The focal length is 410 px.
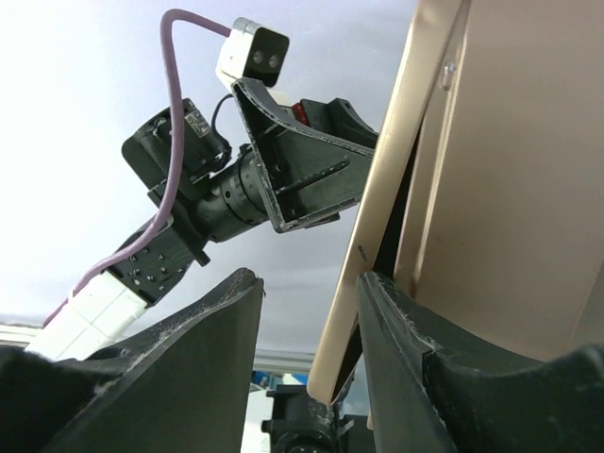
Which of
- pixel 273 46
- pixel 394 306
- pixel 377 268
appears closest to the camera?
pixel 394 306

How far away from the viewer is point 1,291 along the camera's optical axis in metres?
0.692

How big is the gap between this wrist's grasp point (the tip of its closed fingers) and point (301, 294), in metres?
0.595

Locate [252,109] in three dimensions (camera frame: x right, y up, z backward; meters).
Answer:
(-0.031, 0.075, -0.264)

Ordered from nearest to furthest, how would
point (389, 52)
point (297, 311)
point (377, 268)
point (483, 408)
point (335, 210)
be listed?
point (483, 408) < point (377, 268) < point (335, 210) < point (389, 52) < point (297, 311)

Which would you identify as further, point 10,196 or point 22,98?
point 10,196

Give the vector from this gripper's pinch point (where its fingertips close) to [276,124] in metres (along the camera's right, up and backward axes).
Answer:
(-0.019, 0.082, -0.109)

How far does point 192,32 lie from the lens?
48.6 centimetres

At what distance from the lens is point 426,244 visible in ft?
0.471

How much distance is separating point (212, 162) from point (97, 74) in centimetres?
28.2

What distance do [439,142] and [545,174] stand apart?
37mm

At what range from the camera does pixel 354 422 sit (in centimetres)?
45.2

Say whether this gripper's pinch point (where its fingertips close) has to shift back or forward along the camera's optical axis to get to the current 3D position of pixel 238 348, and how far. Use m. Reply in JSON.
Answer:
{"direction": "back", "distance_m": 0.040}

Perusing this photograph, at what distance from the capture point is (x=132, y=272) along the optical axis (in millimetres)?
362

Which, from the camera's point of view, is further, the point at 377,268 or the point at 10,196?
the point at 10,196

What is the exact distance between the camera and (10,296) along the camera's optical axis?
0.697 m

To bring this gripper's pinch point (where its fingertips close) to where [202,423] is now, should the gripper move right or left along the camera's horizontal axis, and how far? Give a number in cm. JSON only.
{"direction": "left", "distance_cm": 2.1}

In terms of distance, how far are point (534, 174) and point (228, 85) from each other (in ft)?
0.800

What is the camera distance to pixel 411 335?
0.267 ft

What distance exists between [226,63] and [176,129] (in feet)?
0.210

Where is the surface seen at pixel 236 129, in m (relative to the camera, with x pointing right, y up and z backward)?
(-0.086, 0.128, -0.547)

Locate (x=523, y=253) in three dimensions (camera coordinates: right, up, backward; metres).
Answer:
(0.077, -0.009, -0.140)

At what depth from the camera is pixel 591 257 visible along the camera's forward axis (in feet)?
0.443

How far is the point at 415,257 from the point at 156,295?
29.0cm

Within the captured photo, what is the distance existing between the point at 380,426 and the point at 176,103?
28.4 centimetres

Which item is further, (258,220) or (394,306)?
(258,220)

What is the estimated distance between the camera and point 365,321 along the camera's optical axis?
0.420 ft
